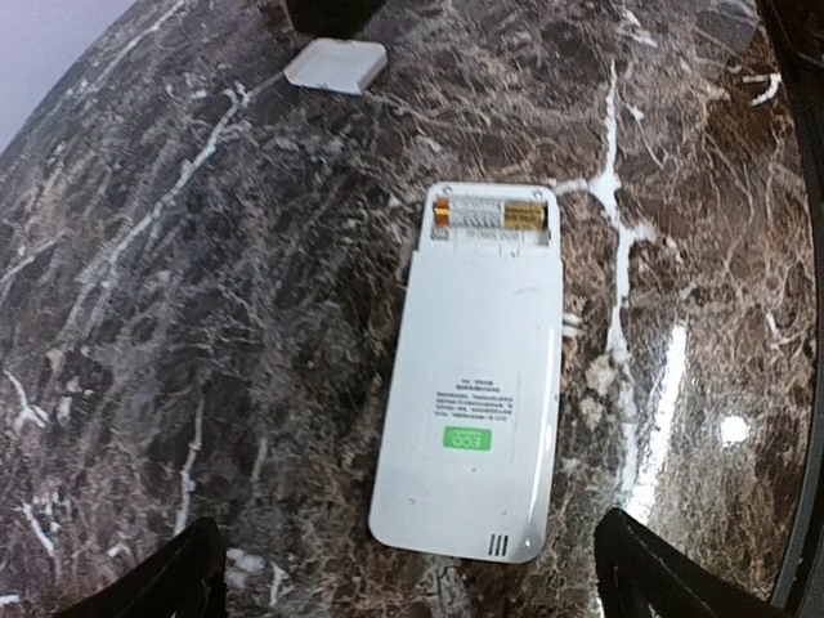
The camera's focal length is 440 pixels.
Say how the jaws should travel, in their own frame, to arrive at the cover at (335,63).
4.3cm to the left; 12.7cm up; 20.9cm forward
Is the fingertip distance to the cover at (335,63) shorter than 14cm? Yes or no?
no
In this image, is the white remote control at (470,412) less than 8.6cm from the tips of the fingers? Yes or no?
yes
